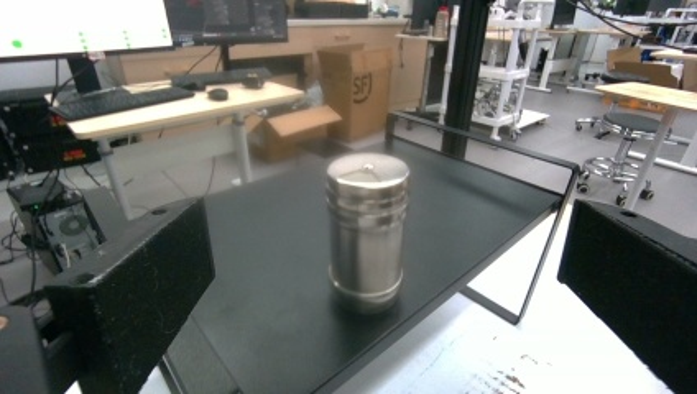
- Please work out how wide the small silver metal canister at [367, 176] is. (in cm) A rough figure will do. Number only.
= 4
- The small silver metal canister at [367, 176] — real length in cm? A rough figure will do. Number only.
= 9
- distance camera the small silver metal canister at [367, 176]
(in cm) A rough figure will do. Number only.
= 16
